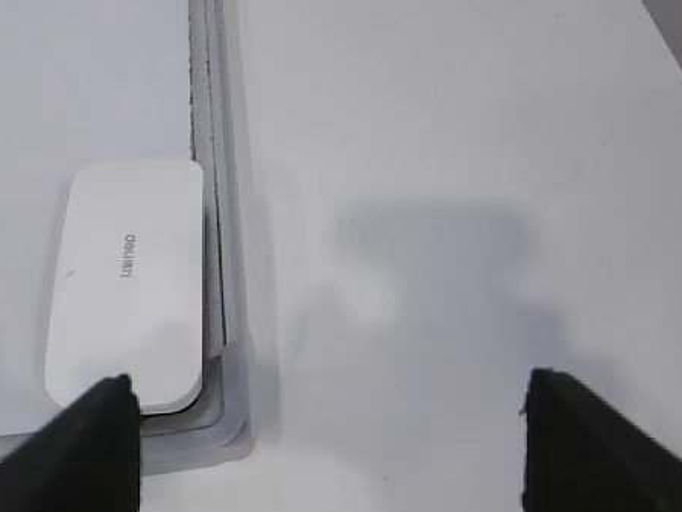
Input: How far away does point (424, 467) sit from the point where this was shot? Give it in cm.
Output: That's 30.0 cm.
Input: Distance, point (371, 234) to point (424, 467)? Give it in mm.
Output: roughly 118 mm
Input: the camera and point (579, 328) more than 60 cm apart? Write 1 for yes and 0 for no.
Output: 0
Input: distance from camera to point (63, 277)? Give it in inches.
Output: About 12.2 in.
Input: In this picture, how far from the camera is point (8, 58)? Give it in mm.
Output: About 426 mm.
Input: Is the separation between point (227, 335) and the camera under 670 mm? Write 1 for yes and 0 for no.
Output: 1
